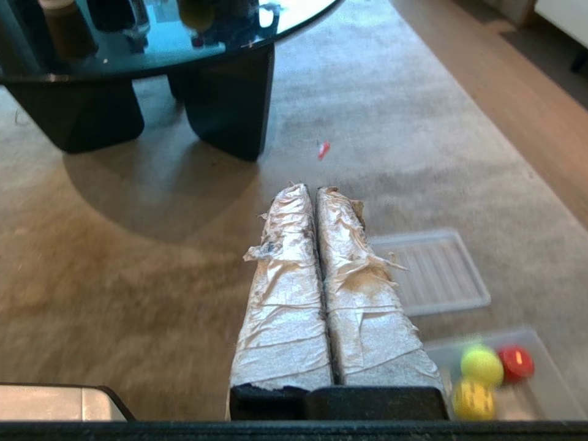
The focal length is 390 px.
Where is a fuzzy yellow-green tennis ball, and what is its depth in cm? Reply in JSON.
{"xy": [482, 365], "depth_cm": 65.5}
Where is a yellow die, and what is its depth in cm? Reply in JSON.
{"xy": [474, 400], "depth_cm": 62.6}
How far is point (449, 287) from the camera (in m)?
0.811
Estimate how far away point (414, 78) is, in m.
1.312
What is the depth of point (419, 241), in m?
0.884
